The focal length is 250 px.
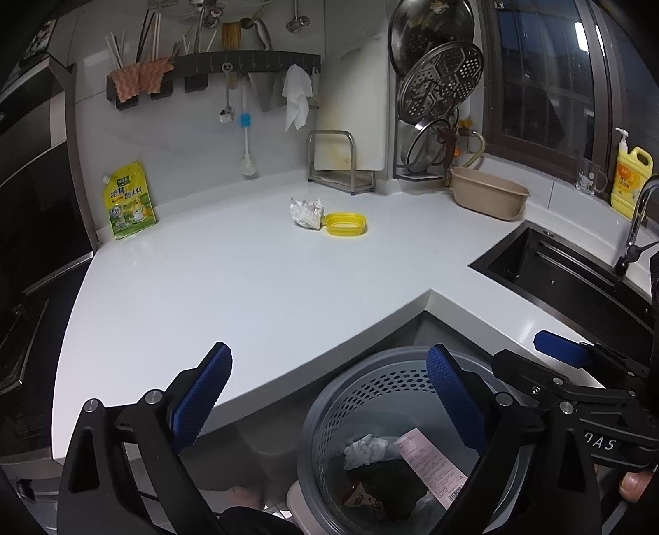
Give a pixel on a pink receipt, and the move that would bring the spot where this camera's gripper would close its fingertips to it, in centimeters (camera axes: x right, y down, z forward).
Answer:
[428, 465], offset (16.2, 27.5, 17.2)

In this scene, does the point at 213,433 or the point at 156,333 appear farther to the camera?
the point at 156,333

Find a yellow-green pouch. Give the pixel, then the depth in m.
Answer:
[130,198], 0.468 m

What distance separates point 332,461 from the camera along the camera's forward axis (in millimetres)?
313

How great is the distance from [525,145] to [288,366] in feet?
3.237

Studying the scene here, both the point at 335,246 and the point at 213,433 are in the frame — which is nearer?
the point at 213,433

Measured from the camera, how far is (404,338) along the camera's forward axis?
0.348 metres

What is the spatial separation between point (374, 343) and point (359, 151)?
0.484 meters

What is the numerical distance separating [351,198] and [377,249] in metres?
0.271

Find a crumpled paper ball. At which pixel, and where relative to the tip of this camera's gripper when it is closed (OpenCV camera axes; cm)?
(306, 212), offset (-3.9, -14.2, 29.2)

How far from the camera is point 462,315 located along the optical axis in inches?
10.63

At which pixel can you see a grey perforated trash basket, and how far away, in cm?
[330, 412], 25.6 cm

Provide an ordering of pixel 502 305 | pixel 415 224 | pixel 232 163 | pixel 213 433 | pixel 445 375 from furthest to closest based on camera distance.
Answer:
pixel 232 163 → pixel 415 224 → pixel 502 305 → pixel 213 433 → pixel 445 375

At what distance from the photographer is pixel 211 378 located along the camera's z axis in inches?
3.41

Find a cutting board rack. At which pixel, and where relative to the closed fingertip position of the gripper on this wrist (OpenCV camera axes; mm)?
(354, 163), offset (61, -313, 455)

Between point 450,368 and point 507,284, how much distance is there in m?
0.298

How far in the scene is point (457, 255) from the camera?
368mm

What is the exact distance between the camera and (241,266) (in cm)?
34.7

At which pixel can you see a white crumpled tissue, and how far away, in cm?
(363, 449), 37.5 cm

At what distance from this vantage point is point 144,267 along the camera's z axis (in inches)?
13.93

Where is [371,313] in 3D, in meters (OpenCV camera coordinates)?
(0.044, 0.041, 0.264)

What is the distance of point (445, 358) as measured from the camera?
0.095m

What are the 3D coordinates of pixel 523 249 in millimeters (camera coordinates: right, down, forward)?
(513, -69, 523)
